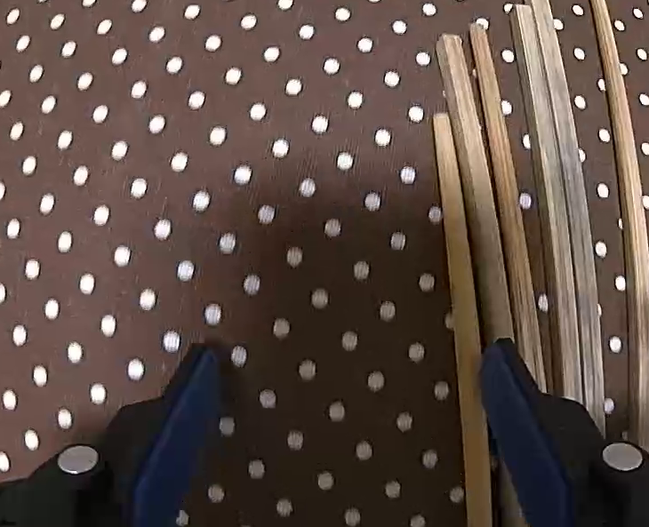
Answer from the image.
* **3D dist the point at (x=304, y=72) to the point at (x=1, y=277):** 97 mm
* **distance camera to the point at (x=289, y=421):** 127 mm
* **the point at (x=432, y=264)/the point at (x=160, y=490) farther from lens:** the point at (x=432, y=264)
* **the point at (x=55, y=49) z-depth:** 134 mm
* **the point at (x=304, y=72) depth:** 139 mm
